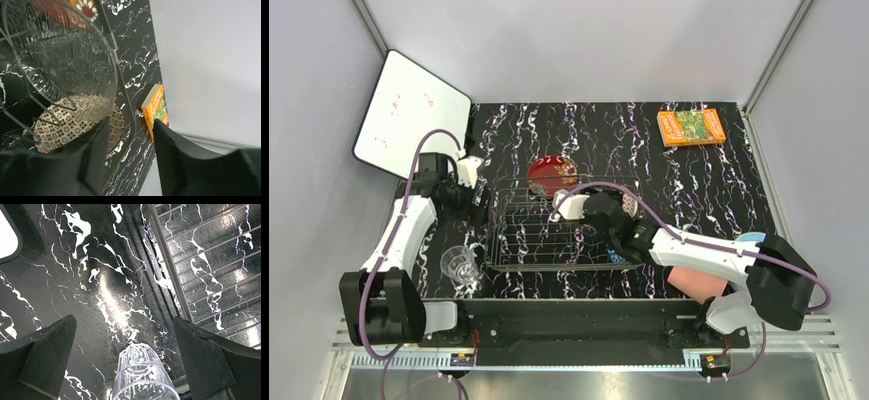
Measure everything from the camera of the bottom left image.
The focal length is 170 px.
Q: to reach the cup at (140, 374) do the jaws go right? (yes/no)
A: yes
